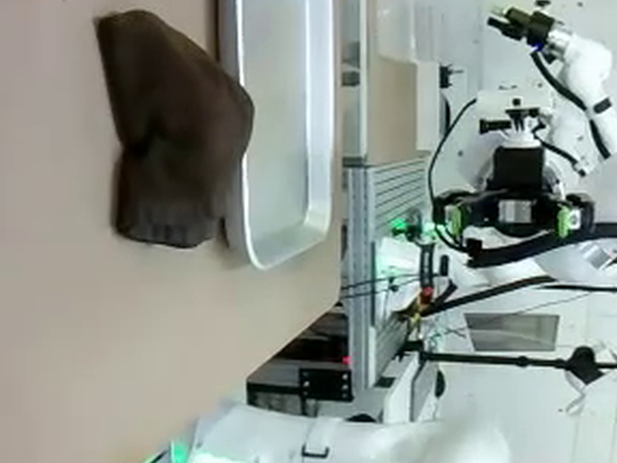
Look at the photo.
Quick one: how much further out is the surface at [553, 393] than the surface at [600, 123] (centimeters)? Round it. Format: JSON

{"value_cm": 180}

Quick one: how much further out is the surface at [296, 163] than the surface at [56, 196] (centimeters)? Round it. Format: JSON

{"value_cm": 44}

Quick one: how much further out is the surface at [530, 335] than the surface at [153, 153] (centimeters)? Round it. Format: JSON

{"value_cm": 227}

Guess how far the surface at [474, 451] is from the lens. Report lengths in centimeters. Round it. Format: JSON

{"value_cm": 89}

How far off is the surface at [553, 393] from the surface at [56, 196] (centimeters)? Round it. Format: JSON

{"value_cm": 357}

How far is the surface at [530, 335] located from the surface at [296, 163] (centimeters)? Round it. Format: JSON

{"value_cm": 212}

